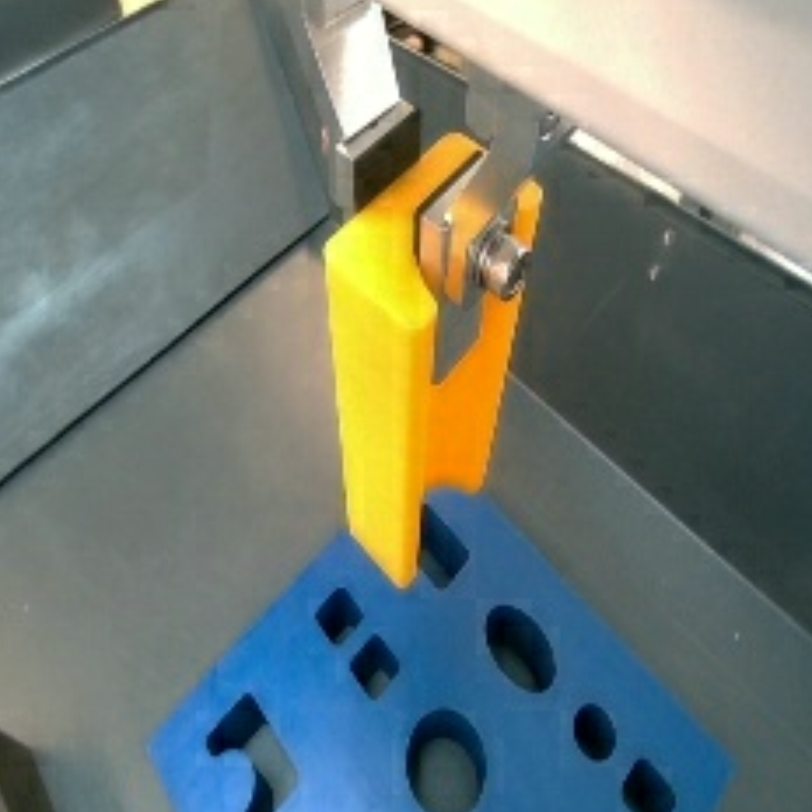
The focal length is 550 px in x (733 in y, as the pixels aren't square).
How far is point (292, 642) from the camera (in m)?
0.33
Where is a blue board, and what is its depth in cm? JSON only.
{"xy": [320, 743], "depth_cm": 30.2}
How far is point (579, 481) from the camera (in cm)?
42.7
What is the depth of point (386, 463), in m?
0.15
